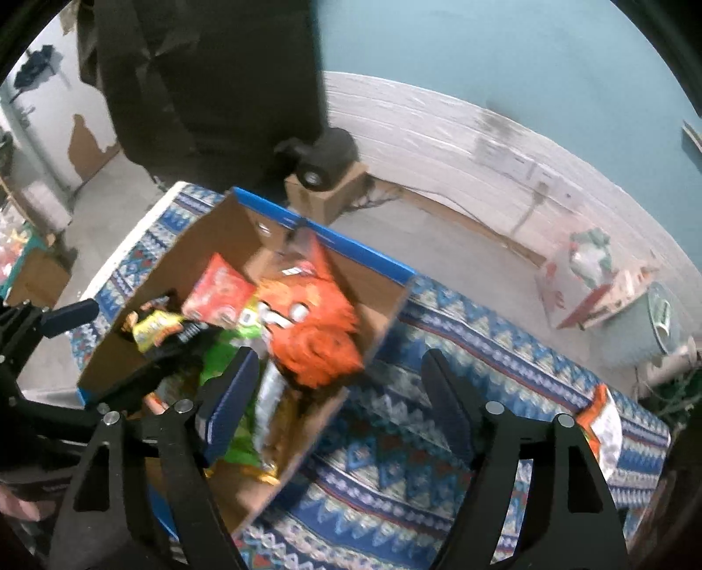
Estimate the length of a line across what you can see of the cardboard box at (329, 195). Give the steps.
True span ≈ 27.3 cm
Opposite edges: (290, 203), (367, 188)
Apparent span = √((367 - 290)² + (203 - 188)²) = 78 px
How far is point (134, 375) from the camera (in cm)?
10.7
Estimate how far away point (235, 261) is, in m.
0.34
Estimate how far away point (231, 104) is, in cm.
50.0
